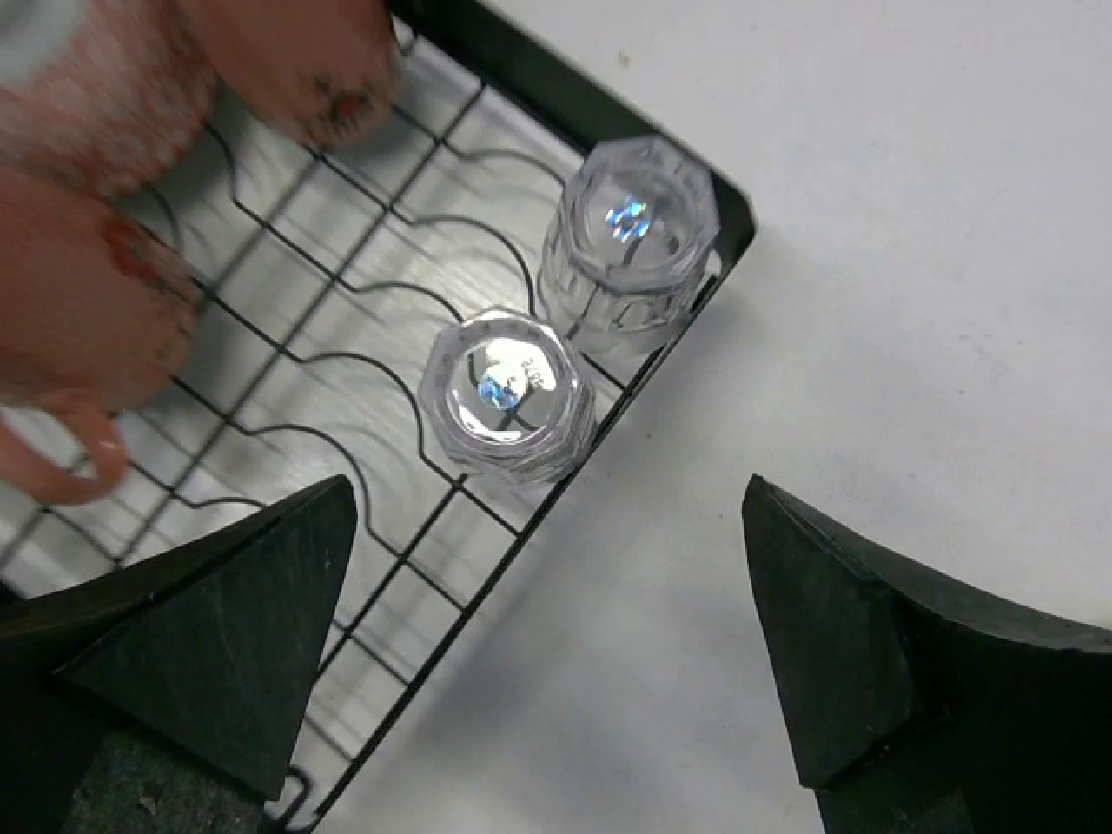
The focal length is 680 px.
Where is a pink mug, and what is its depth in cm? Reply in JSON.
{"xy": [94, 294], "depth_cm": 22.0}
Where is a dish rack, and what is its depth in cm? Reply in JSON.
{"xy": [334, 261], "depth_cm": 30.1}
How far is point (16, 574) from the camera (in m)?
0.267
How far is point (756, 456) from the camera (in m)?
0.293
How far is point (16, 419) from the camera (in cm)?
28.2
